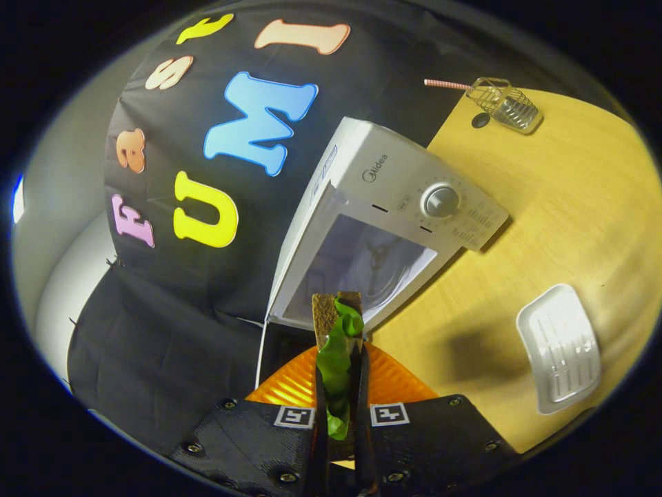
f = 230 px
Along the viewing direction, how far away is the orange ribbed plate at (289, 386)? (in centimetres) 8
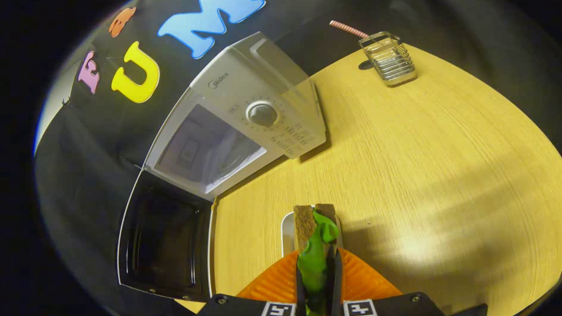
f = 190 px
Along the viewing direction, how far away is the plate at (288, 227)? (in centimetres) 23
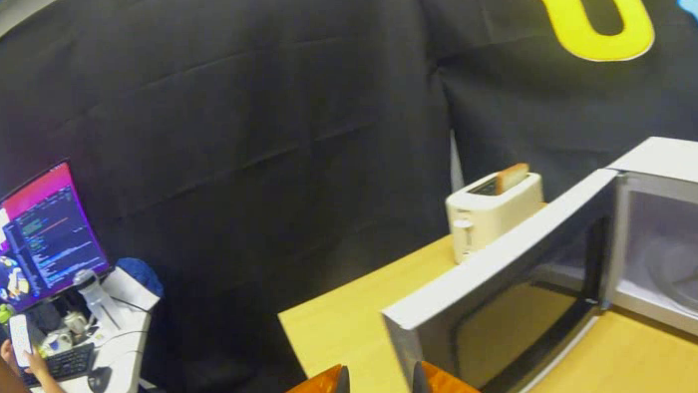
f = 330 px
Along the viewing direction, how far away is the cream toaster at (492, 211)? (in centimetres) 53
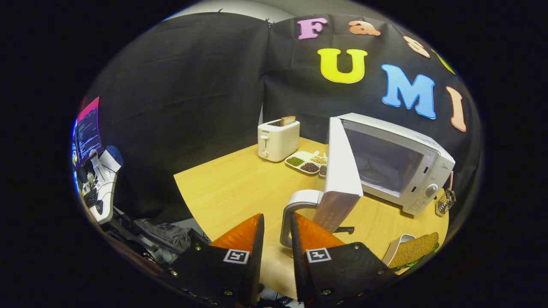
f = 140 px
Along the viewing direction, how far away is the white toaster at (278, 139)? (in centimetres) 56
